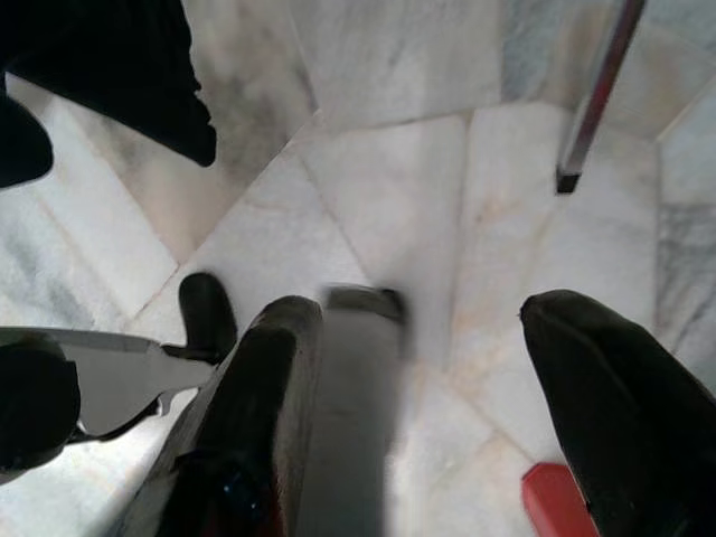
Not the pixel distance, the real one: how far is point (491, 28) from point (484, 201)? Report lengths in cm. A rough figure will do.
=> 22
Tell me the distance from the viewpoint to point (103, 257). Report lengths in cm. A rough figure will do.
=> 66
please estimate depth for point (37, 403)
Report lengths in cm. A rough figure will do.
=> 31
distance from camera to point (484, 201)? Report lengths in cm. A rough figure will do.
=> 60
Could you work out the distance between point (103, 257) and point (515, 236)? Report lengths in cm. A rough figure will do.
=> 59
